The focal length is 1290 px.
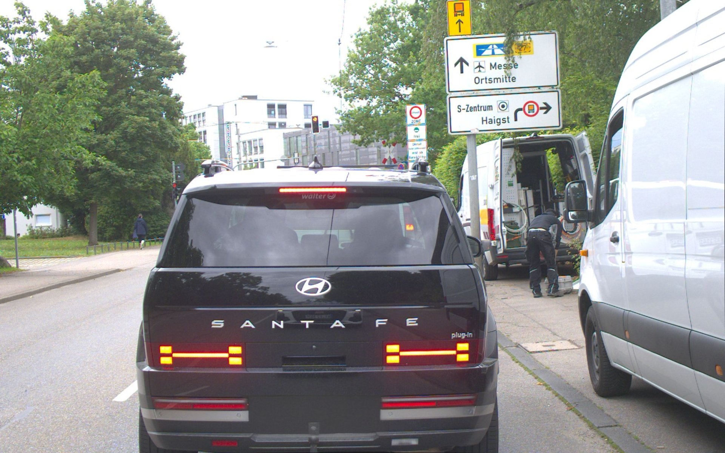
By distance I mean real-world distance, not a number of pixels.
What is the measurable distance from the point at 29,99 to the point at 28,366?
2364 cm

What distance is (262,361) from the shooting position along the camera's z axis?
19.7 feet

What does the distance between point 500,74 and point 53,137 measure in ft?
56.2

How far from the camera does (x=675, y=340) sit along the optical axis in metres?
7.29

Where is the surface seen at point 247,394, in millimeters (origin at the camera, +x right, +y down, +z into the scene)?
(-532, 805, 6080)

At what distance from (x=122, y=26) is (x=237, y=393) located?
180 feet

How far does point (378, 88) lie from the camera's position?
209ft

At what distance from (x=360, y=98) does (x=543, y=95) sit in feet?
130

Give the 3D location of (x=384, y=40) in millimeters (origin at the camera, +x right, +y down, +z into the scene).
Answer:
(1148, -8577, 61730)

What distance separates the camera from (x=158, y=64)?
203 feet

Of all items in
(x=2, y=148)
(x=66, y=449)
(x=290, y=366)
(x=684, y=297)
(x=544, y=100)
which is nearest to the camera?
(x=290, y=366)

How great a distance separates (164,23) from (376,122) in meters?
11.5

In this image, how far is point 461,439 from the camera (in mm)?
6124

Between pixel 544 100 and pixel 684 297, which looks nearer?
pixel 684 297

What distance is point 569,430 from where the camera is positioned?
8.69 m

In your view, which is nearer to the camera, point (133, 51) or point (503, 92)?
point (503, 92)

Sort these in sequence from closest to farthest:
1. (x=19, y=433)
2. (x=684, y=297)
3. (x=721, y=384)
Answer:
1. (x=721, y=384)
2. (x=684, y=297)
3. (x=19, y=433)

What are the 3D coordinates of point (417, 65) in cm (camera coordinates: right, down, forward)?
(272, -741, 6157)

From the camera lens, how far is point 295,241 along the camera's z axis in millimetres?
7999

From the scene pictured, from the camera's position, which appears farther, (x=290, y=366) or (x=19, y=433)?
(x=19, y=433)

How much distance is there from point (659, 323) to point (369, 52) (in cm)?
5548

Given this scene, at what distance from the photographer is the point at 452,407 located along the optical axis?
20.1 ft

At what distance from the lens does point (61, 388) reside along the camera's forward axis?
437 inches
